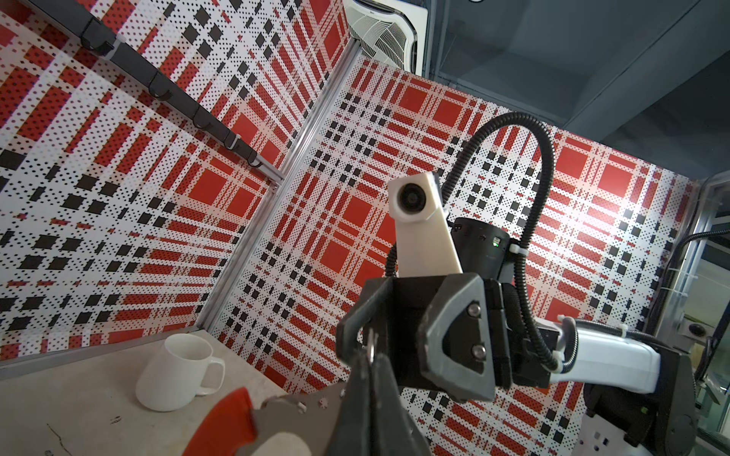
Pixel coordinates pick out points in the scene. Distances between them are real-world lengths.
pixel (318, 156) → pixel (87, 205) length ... 52.2 centimetres.
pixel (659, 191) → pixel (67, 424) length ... 124.3 centimetres.
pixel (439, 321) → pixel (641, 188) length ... 88.1 centimetres.
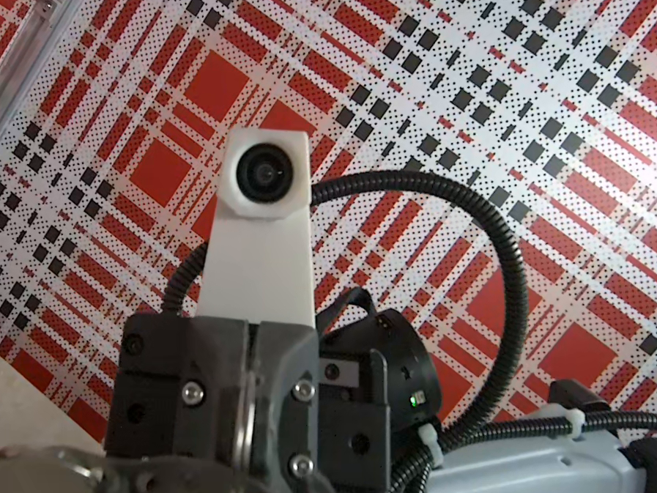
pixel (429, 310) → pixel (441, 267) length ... 5.6 centimetres.
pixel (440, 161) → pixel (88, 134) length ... 49.3 centimetres.
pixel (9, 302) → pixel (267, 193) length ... 67.9 centimetres.
